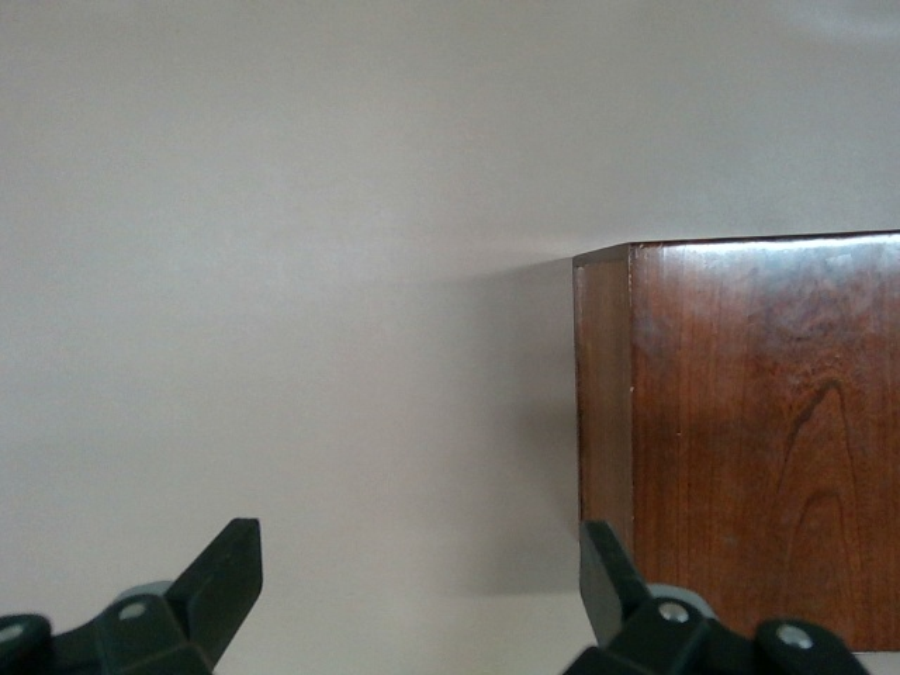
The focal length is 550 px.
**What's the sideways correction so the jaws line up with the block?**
231 mm to the right

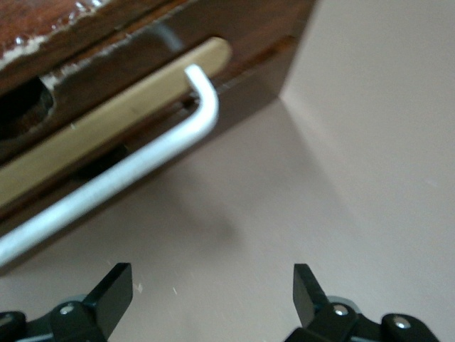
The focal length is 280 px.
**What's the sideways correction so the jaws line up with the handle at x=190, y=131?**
10 mm to the left

